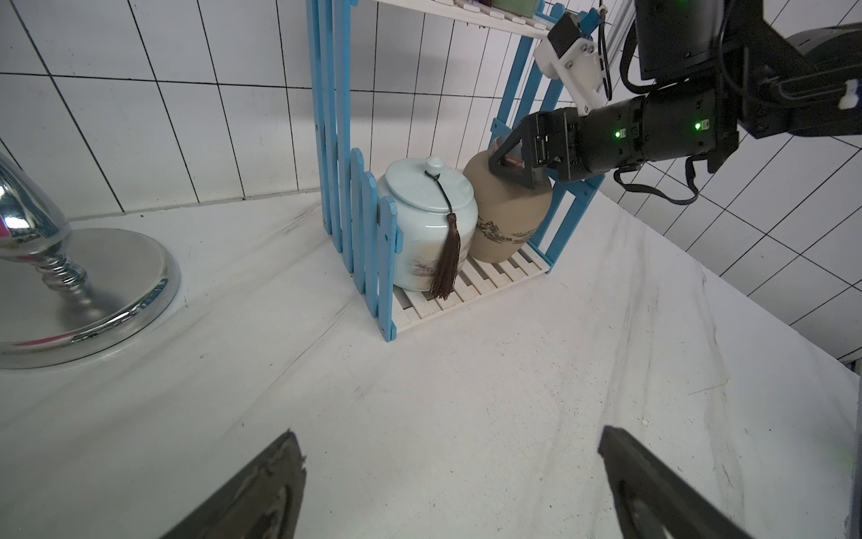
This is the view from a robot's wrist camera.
Query: How far does the TCP still need to travel forward to reach the level of the pale blue jar near column 420, row 233?
Result: approx. 0.221 metres
Query: Teleop check — nudging the hand 0.1 metres forward, would it still be short of the tan jar near column 509, row 220?
Result: yes
Query: Relative to my fingertips, how far to the side is the tan jar near column 509, row 220?
Result: right by 0.080 metres
